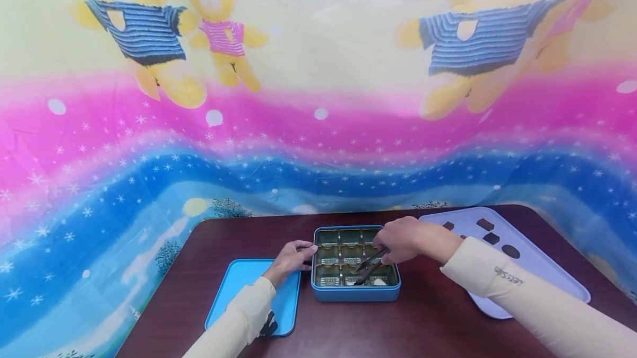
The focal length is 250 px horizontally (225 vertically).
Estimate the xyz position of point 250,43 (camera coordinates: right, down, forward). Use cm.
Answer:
(-11.8, -26.3, 43.5)

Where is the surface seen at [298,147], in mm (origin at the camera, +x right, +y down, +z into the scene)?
(-48, -82, 585)

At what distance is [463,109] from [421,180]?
0.229 meters

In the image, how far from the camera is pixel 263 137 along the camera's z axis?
0.618 meters

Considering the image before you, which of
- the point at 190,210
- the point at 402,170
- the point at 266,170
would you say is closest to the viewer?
the point at 402,170

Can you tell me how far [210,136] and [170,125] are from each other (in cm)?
11.4

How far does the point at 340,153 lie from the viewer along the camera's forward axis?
1.880 feet

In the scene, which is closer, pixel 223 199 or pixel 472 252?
pixel 472 252

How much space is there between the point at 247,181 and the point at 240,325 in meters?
0.376

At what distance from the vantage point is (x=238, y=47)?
449 millimetres

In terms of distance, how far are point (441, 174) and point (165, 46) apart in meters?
0.701

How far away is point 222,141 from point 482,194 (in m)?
0.731

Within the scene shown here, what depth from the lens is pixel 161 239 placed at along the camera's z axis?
62.7cm

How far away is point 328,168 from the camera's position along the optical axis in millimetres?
615

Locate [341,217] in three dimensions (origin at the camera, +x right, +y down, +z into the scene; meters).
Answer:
(0.075, 0.138, 0.801)

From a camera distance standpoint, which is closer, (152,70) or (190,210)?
(152,70)

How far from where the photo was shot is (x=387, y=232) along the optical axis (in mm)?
440

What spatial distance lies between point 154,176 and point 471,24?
751 millimetres

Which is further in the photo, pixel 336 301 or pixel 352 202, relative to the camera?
pixel 352 202

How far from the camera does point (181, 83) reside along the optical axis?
495 mm

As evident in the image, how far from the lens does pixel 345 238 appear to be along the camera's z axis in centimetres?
64.6

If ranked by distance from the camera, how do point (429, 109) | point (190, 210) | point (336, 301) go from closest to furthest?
point (429, 109), point (336, 301), point (190, 210)

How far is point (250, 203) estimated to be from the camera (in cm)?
73.5
